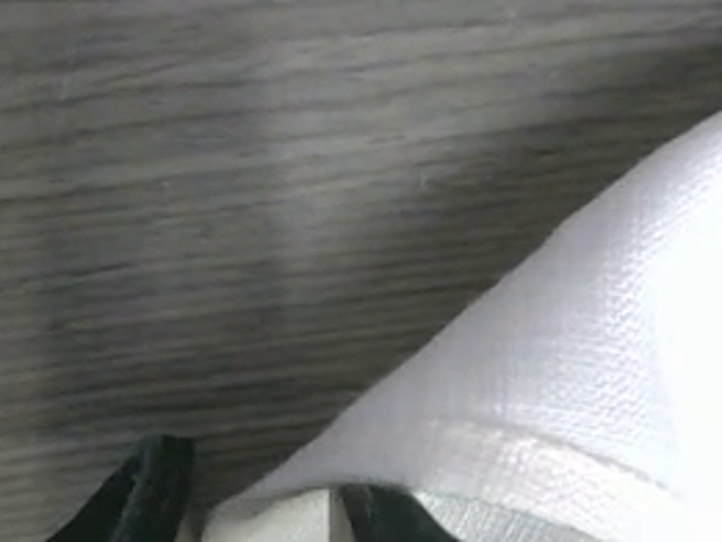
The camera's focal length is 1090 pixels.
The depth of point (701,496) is 14.6 centimetres.
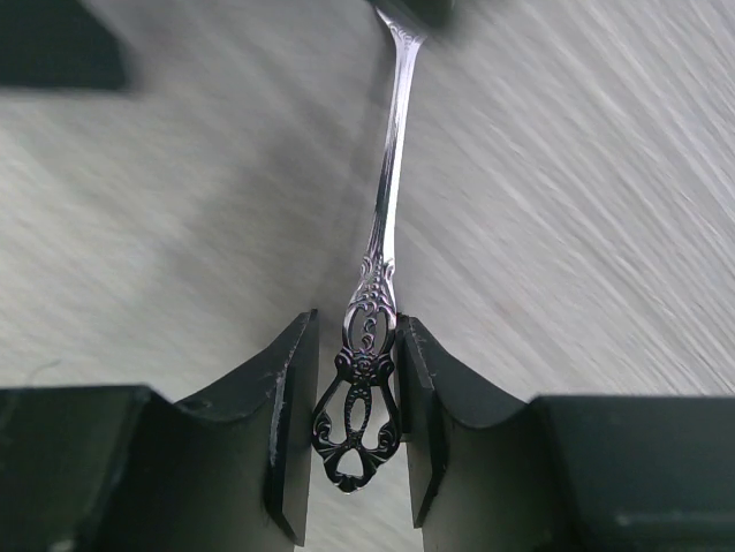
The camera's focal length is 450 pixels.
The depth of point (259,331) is 14.8 centimetres.
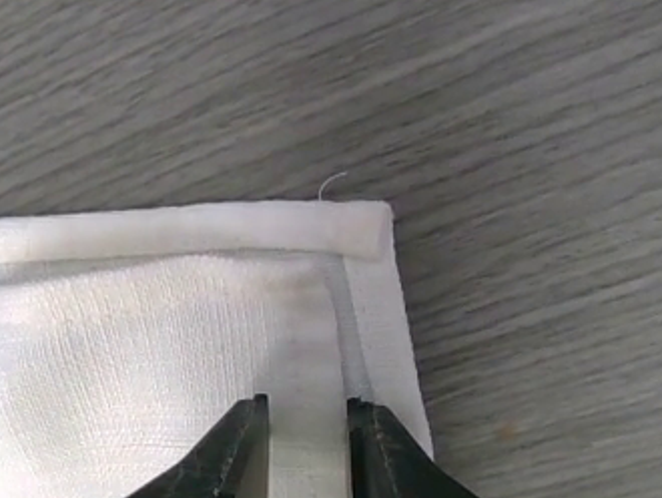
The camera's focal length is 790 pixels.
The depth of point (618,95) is 13.5 centimetres.
